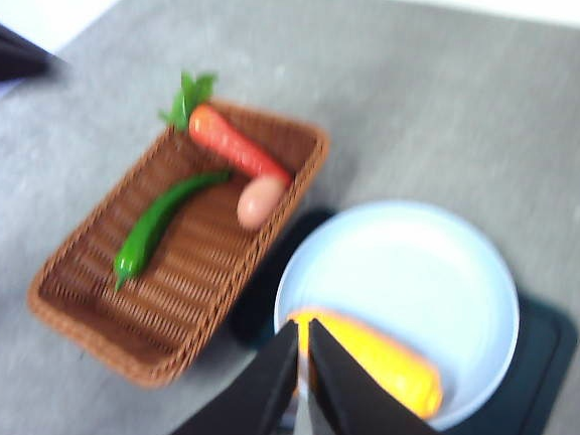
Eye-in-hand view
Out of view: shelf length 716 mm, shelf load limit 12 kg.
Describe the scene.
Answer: A woven basket holding a few food items sits on a grey surface, next to a round, pale dish with one item in it. The dish rests on something dark, and blurry dark shapes show at the edges of the photo.
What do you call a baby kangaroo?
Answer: A joey
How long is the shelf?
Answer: 716 mm
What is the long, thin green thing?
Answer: A chili pepper
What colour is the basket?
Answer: The basket is brown.
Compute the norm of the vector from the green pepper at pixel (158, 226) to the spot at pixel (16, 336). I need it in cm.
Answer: 19 centimetres
